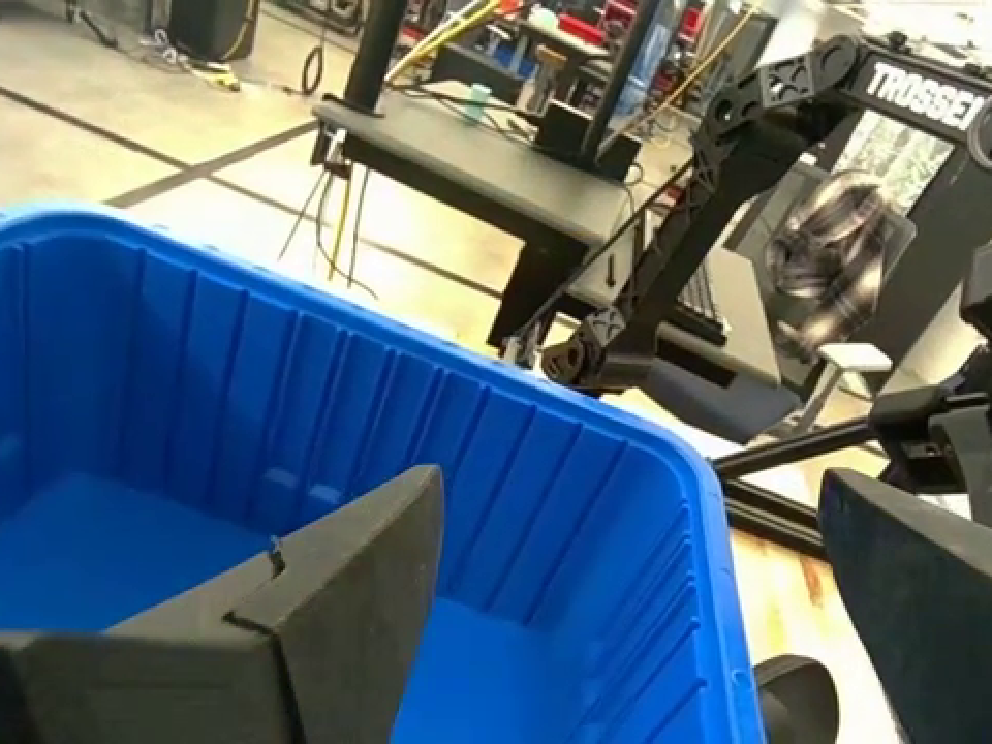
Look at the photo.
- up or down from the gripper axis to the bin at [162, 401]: down
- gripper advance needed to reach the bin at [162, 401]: 12.5 inches
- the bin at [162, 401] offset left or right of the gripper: left 11.4 inches
